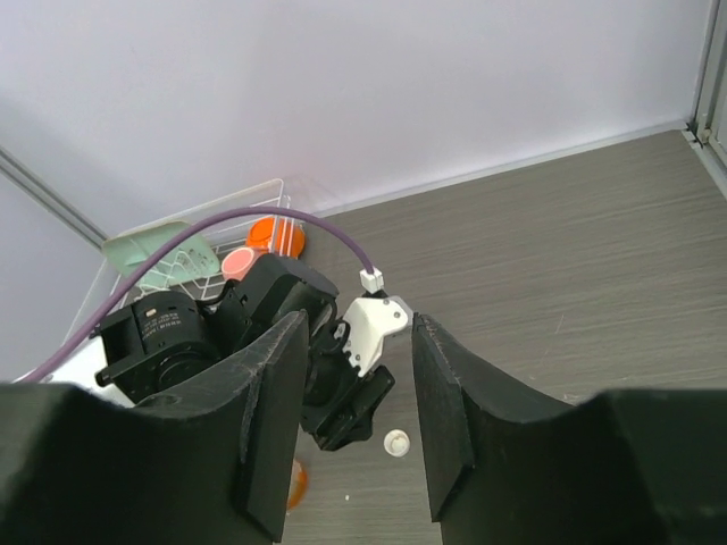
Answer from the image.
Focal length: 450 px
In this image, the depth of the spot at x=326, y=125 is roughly 0.759 m.
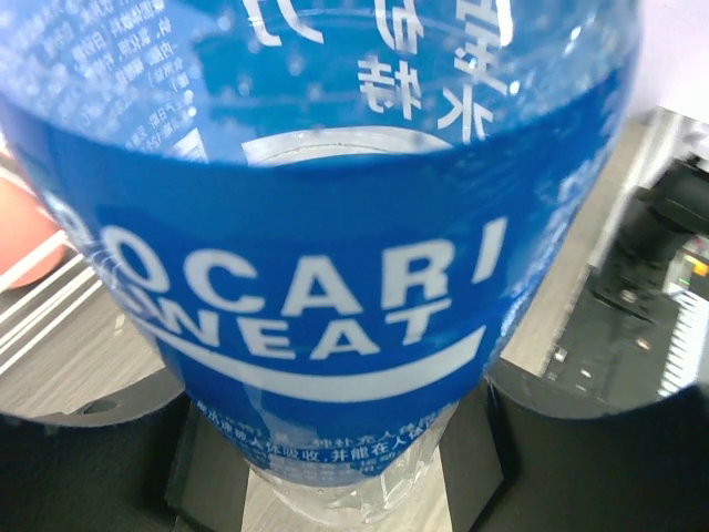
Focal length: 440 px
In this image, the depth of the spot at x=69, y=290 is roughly 0.435 m.
